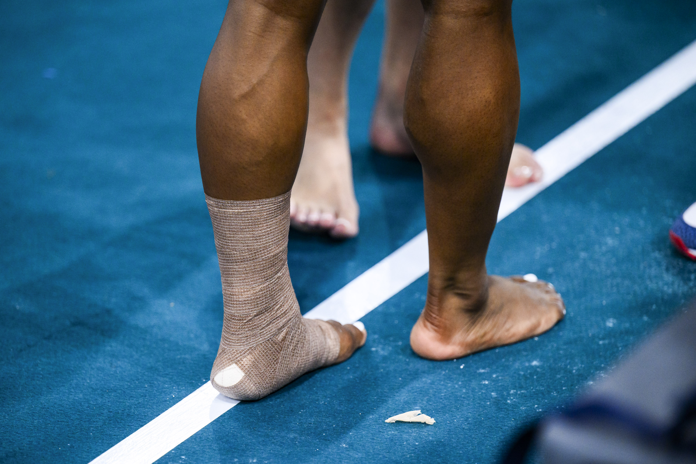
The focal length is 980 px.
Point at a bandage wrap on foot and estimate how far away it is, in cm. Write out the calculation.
Position in the image: (261, 303)
Edge pixels: (247, 202), (273, 391)
Size in pixels = √((273 - 247)² + (391 - 202)²) = 191 px
Real size ≈ 24.0 cm
Distance from the camera = focal length × real size / size in pixels = 980 × 24.0 / 191 = 123.1 cm
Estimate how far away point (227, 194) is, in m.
1.159
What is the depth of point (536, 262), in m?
1.555
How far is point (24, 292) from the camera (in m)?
1.491
